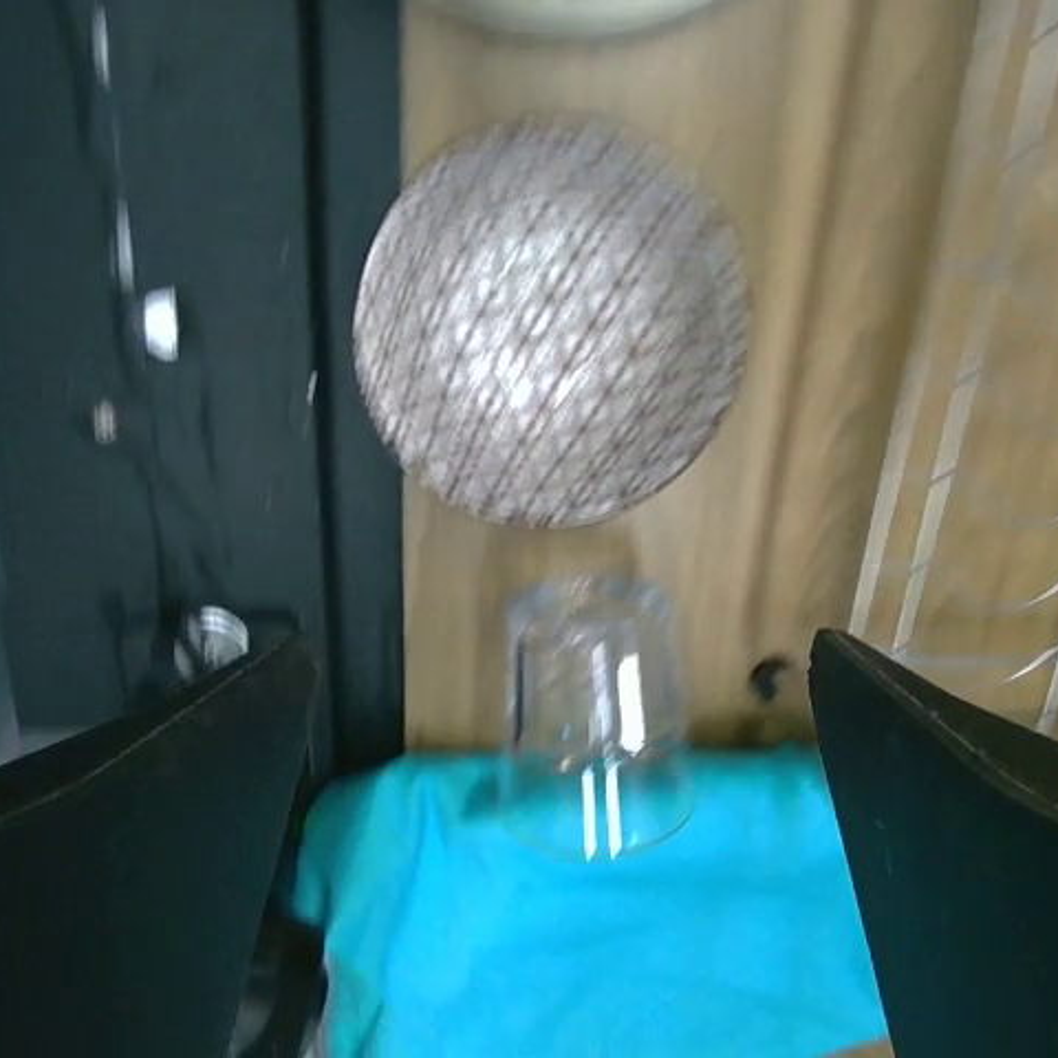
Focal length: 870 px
Estimate the camera's range to the patterned bowl at x=503, y=292.
Options: 0.141 m | 0.470 m | 0.257 m
Answer:
0.257 m
How wide do my fingers need to spread to hold the patterned bowl at x=503, y=292?
Options: 0.116 m | 0.230 m | 0.163 m | 0.083 m
Answer:
0.116 m
How far do you reckon the patterned bowl at x=503, y=292 is from the blue cloth at x=704, y=946?
Options: 0.505 m | 0.340 m | 0.229 m
Answer:
0.340 m
Find the distance between the blue cloth and the camera.
Options: 0.433 m | 0.308 m
Answer:
0.433 m
